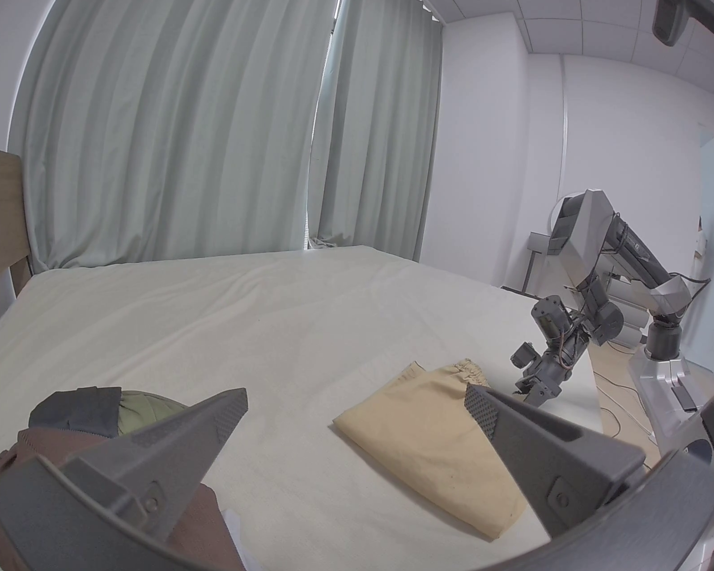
In the real scene, the spot at pixel (526,114) and the spot at pixel (296,81) are separated by 2.31 m, point to point.
The distance from the spot at pixel (451,311) to the spot at pixel (421,82) is 2.09 m.
The actual distance between the spot at pixel (362,63) and the spot at pixel (397,133) is close to 0.61 m.
For the spot at pixel (397,133) versus the spot at pixel (296,81), closer to the camera is the spot at pixel (296,81).
